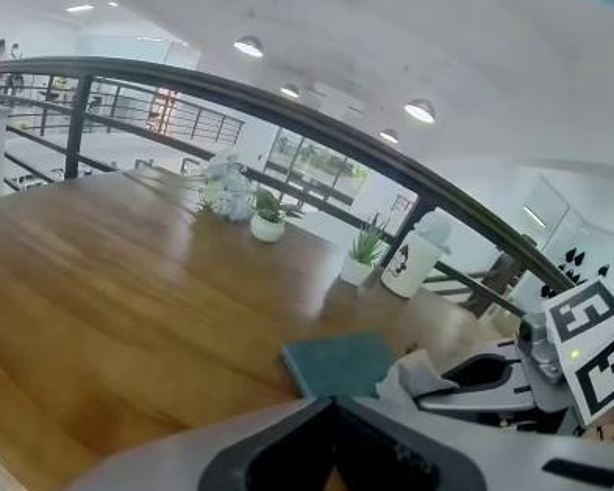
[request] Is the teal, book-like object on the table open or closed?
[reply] It is closed.
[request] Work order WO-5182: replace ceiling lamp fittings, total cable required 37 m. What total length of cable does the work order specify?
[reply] The work order specifies a total of 37 m of cable.
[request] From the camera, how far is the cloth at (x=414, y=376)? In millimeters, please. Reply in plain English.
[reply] The cloth at (x=414, y=376) sits about 170 millimetres away.
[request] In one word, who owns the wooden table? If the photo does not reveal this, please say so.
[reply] Unknown
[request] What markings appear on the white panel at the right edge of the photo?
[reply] The panel bears bold black geometric markings made of square, blocky shapes.
